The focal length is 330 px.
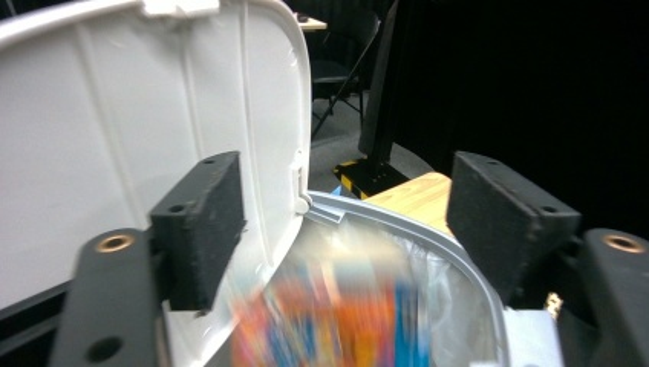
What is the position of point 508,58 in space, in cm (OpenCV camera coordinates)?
(64.9, -44.0, 116.1)

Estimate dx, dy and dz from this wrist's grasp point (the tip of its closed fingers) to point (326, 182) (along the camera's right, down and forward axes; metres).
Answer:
(0.007, -0.001, 1.687)

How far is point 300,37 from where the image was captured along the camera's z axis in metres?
0.170

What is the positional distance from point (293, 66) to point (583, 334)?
0.518 ft

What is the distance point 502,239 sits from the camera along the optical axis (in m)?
0.083

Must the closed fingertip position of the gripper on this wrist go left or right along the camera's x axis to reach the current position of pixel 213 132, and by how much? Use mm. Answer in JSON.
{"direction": "left", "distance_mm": 50}

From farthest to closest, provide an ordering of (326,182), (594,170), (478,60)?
(326,182) > (478,60) > (594,170)

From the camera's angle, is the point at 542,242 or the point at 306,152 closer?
the point at 542,242

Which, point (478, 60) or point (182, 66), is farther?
point (478, 60)

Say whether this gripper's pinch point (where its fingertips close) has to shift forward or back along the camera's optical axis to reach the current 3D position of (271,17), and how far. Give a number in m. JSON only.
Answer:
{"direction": "forward", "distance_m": 0.037}

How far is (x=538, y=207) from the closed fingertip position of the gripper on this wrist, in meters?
0.056

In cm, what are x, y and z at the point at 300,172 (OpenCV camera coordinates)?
(-1.5, -0.8, 21.3)

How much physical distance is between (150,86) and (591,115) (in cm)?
121.9

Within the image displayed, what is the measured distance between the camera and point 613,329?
5.4cm

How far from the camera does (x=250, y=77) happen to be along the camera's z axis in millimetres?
146

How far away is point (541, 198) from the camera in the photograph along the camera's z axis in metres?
0.079

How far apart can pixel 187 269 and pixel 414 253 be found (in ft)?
0.544

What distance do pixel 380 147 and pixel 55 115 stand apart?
66.09 inches

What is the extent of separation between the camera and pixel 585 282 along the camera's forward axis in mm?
65

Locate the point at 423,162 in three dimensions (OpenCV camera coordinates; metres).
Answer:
(0.541, -0.115, 1.825)

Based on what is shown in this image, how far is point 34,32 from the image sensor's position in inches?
2.78

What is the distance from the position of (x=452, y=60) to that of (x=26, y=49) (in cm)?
150.3

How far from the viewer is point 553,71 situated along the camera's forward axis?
3.416ft

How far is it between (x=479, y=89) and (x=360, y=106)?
109.8 centimetres

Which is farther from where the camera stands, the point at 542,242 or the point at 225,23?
the point at 225,23

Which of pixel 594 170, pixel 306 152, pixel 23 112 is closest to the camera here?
pixel 23 112

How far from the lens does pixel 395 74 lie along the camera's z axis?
4.966 feet
